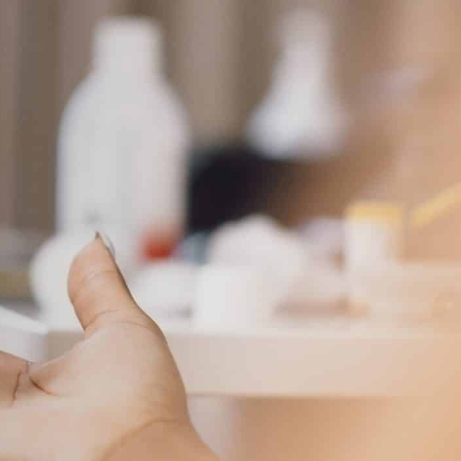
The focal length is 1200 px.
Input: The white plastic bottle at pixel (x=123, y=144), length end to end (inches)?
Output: 8in.
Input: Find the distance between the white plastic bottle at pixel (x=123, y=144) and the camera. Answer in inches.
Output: 37in.
